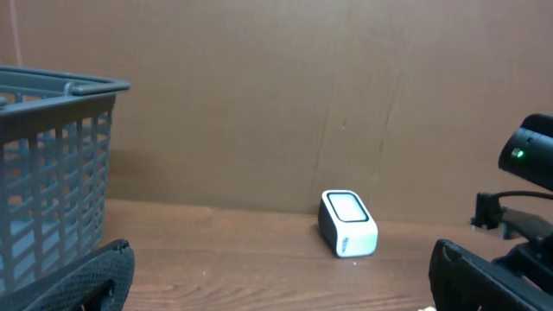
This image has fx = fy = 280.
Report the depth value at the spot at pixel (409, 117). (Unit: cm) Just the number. 63.3
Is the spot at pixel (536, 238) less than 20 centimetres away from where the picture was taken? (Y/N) N
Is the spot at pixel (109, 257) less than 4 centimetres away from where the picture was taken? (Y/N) N
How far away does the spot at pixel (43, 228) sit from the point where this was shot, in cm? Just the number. 28.3
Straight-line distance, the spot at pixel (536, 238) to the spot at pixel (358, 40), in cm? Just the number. 44.5
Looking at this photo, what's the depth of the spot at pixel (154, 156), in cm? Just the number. 62.0
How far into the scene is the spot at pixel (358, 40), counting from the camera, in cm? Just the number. 57.5
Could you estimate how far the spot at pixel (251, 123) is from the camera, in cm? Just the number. 61.2
